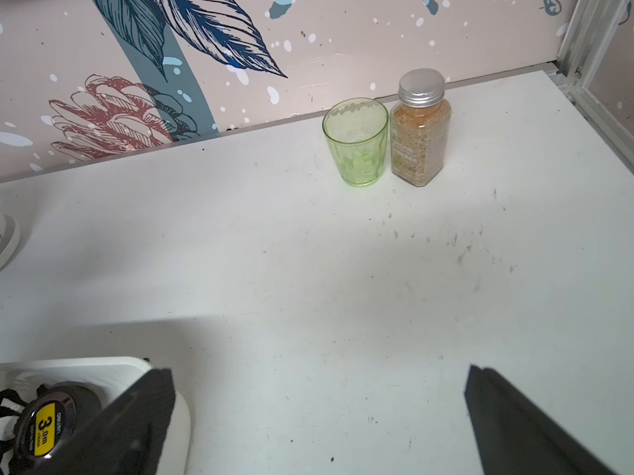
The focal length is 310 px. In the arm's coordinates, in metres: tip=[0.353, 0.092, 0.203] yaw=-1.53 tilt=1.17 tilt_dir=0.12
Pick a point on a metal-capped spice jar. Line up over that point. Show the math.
Metal-capped spice jar: pixel (421, 127)
Spot straight below the gripper: (364, 445)
Gap right in the picture ≈ 0.082 m
Gap up in the picture ≈ 0.233 m
Picture right, in the arm's axes = (cos(yaw), sin(yaw)) = (cos(-1.53), sin(-1.53)) = (0.041, -0.999)
Picture up, in the arm's axes = (-sin(yaw), cos(yaw)) = (0.999, 0.041)
Move = gap right × picture right + gap up × picture up = 0.082 × (0.041, -0.999) + 0.233 × (0.999, 0.041) = (0.236, -0.072) m
New position = tip + move = (0.353, 0.092) + (0.236, -0.072) = (0.589, 0.020) m
Length of the move = √(0.236² + (-0.072)²) = 0.247 m
Already lined up (within 0.02 m)? 0.247 ≥ 0.02, so no
